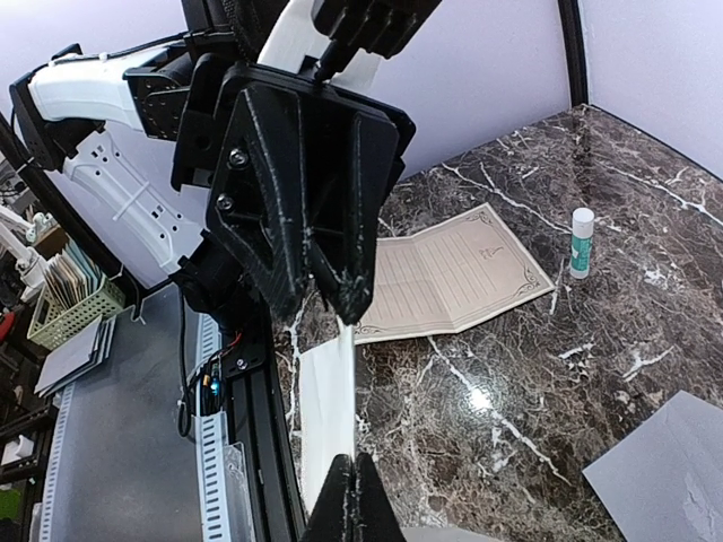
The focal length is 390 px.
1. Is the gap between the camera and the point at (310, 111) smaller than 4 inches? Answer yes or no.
No
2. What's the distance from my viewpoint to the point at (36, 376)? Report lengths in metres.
2.111 metres
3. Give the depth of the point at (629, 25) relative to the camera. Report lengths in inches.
17.5 inches
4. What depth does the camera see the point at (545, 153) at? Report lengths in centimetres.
57.4 centimetres
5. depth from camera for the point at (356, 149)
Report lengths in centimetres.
13.6 centimetres
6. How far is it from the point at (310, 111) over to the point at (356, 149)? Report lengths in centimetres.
2.5 centimetres
